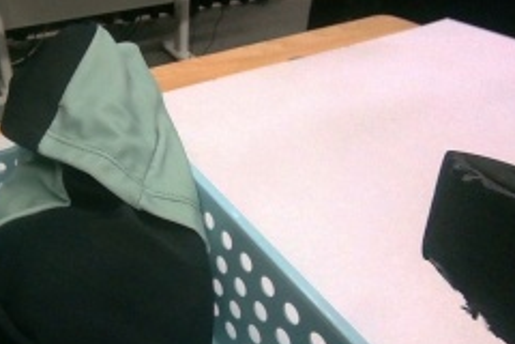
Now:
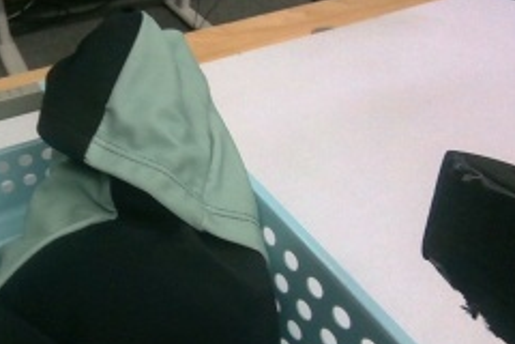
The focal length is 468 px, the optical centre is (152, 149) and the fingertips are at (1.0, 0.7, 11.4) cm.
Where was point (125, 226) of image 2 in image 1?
[76, 211]
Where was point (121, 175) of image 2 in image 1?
[68, 160]
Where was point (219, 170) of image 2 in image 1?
[162, 160]
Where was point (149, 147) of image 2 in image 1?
[94, 137]
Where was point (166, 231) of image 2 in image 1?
[111, 214]
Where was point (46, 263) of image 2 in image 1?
[1, 240]
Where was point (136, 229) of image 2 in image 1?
[85, 212]
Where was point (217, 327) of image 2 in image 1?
[149, 292]
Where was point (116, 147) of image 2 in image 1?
[66, 138]
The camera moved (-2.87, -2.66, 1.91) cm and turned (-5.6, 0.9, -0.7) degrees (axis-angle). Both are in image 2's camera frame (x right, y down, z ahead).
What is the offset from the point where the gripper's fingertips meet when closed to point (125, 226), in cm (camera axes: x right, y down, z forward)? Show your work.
Match in image 1: (76, 211)
Lens distortion: small
Without the rotation = (76, 211) rotated by (5.6, -0.9, 0.7) degrees = (69, 164)
Shift in y = 164 − 226 = -62 px
Pixels from centre = 164 − 149 = 15 px
Depth = (focal length × move down − pixels from centre × move ahead) / shift = (468 × (-2.66) − 15 × 1.91) / (-62) = (-1244.88 − 28.65) / (-62) = -1273.53 / (-62) = 20.5 cm
Right of the camera = (x − centre x) × depth / focal length = (125 − 152) × 20.5 / 468 = -1.2 cm
Down from the camera = (y − centre y) × depth / focal length = (226 − 149) × 20.5 / 468 = 3.4 cm
Offset = (right, down, depth) − fingertips = (-1.2, 3.4, 20.5) − (1.0, 0.7, 11.4) = (-2.2, 2.7, 9.1) cm
Is that point where the fingertips would close? no
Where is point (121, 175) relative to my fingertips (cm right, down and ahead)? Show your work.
Match in image 1: (68, 160)
Lens distortion: small
Without the rotation = (68, 160) rotated by (5.6, -0.9, 0.7) degrees = (60, 113)
Shift in y = 113 − 175 = -62 px
Pixels from centre = 113 − 149 = -36 px
Depth = (focal length × move down − pixels from centre × move ahead) / shift = (468 × (-2.66) − (-36) × 1.91) / (-62) = (-1244.88 − (-68.76)) / (-62) = -1176.12 / (-62) = 19.0 cm
Right of the camera = (x − centre x) × depth / focal length = (121 − 152) × 19.0 / 468 = -1.3 cm
Down from the camera = (y − centre y) × depth / focal length = (175 − 149) × 19.0 / 468 = 1.1 cm
Offset = (right, down, depth) − fingertips = (-1.3, 1.1, 19.0) − (1.0, 0.7, 11.4) = (-2.3, 0.4, 7.6) cm
Is that point where the fingertips would close? no
